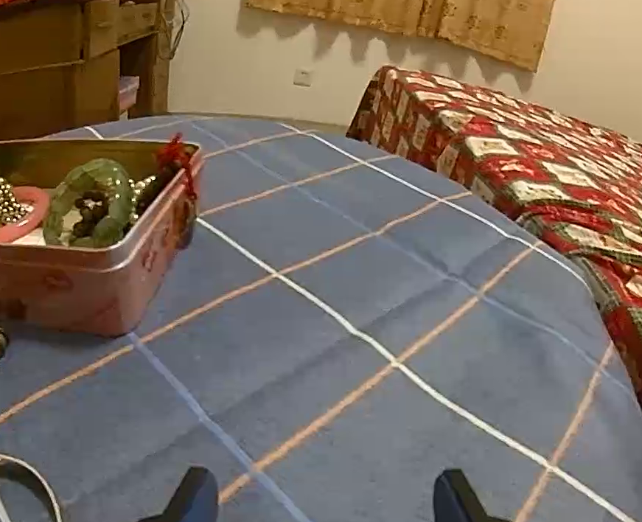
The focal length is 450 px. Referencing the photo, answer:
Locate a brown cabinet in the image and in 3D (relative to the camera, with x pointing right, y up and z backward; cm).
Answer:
[40,60], at (-74.6, 60.1, -98.3)

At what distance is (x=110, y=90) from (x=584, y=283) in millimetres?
1437

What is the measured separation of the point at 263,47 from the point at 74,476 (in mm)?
2340

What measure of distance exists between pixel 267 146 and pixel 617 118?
9.337ft

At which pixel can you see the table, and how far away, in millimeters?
[335,303], 251 millimeters

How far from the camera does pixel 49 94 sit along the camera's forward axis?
1042 millimetres

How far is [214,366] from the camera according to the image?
0.199m

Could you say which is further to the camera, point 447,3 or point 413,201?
point 447,3

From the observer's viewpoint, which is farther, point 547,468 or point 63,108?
point 63,108

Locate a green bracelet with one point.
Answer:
(91, 207)

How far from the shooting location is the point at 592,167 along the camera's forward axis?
709mm

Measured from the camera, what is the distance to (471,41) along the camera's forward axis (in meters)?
2.074

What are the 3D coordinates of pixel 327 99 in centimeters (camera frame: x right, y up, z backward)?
(3.5, 87.7, -233.8)

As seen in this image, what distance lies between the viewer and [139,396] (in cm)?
17.7

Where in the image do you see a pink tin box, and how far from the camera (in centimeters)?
(40, 284), 18.8 centimeters

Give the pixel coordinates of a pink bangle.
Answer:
(33,218)

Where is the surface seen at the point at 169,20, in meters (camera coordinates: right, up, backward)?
(-0.698, 1.197, -1.874)

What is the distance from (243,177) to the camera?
14.96 inches

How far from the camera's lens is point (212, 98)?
2.272 m

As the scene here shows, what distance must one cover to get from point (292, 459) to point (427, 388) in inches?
3.06

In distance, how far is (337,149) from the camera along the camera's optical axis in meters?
0.459

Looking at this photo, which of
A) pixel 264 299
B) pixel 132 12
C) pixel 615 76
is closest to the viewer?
pixel 264 299
